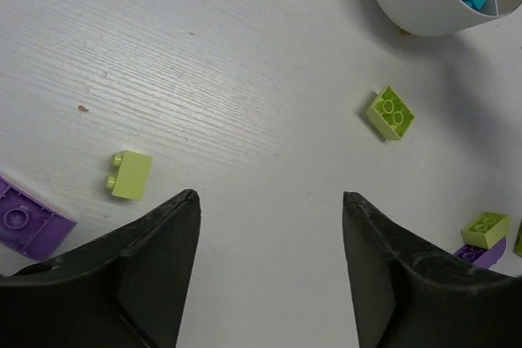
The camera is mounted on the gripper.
Distance of the purple brick seen at <6, 212> from the gripper fingertips? Answer in millimetres.
Answer: Approx. 193 millimetres.
